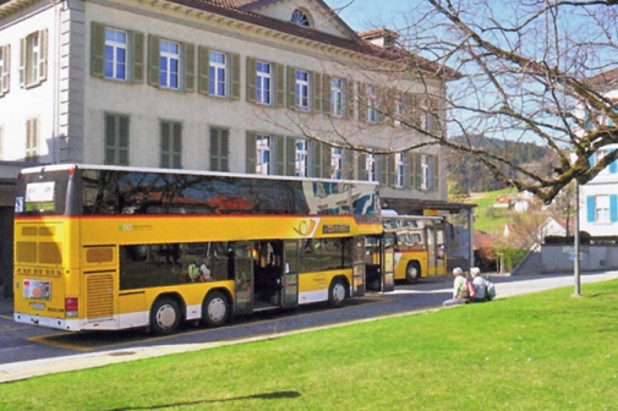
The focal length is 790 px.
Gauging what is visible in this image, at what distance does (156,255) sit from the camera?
17000 mm

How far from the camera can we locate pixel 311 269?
21.6 meters

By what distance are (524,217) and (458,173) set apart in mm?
45223

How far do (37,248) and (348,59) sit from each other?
20844 millimetres

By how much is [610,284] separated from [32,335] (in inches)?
677

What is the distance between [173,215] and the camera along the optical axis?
17.3 meters

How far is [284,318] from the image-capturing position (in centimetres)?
2027

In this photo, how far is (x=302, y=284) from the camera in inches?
836

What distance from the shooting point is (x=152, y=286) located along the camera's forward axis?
17.0 metres

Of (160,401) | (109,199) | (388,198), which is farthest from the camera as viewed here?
(388,198)

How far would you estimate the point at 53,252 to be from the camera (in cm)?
1571

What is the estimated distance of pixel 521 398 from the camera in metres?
8.29

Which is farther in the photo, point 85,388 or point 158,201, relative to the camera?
point 158,201

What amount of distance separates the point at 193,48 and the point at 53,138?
6211 mm

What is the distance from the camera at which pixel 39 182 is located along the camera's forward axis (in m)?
16.2

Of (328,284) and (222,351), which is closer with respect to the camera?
(222,351)

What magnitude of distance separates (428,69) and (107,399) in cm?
617

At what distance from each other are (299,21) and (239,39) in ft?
14.4

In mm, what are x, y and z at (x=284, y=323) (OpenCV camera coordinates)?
(-593, 2863, 19098)

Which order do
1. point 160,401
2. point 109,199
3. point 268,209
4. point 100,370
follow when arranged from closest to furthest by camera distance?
point 160,401
point 100,370
point 109,199
point 268,209

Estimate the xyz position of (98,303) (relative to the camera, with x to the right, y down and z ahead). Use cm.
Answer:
(-423, 198, 1586)

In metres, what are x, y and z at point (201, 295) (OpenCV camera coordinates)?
(-2.50, 2.09, 18.27)
